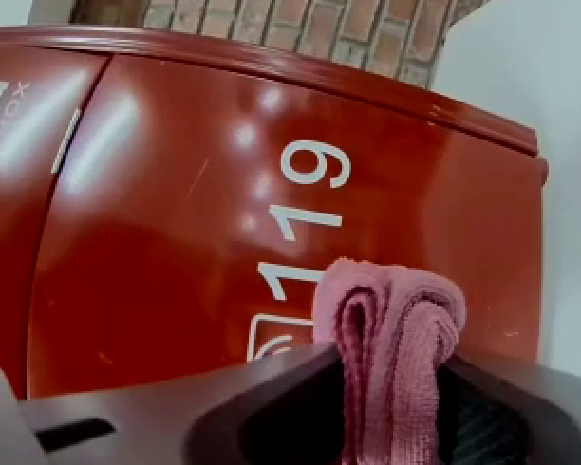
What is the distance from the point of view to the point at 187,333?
13.7cm

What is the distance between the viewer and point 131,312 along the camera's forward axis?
0.456ft

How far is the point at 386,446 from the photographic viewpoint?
3.00 inches

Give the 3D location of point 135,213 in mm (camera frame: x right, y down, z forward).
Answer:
(-77, -8, 145)

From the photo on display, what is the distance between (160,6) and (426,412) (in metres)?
0.648

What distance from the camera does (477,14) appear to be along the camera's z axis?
0.280 m

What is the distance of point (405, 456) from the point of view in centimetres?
7.3

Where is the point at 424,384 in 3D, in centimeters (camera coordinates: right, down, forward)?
(3.7, 4.7, 7.5)

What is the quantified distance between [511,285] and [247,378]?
14.9 centimetres

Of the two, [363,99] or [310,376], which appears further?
[363,99]

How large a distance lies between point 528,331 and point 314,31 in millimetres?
512

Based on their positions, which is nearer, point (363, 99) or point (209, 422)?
point (209, 422)

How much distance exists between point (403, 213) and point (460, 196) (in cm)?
3.8

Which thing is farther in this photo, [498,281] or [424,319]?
[498,281]

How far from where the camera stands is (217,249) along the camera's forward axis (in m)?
0.141

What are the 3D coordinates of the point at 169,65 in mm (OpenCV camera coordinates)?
(-75, -93, 156)

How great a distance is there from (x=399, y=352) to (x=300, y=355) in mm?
31

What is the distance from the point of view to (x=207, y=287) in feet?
0.456

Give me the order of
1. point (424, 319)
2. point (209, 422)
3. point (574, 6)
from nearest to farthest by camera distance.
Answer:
point (209, 422), point (424, 319), point (574, 6)

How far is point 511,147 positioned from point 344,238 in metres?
0.131

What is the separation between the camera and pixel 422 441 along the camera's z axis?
2.84 inches

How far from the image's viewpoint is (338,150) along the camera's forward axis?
0.479 ft

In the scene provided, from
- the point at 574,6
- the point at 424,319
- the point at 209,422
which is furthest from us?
the point at 574,6
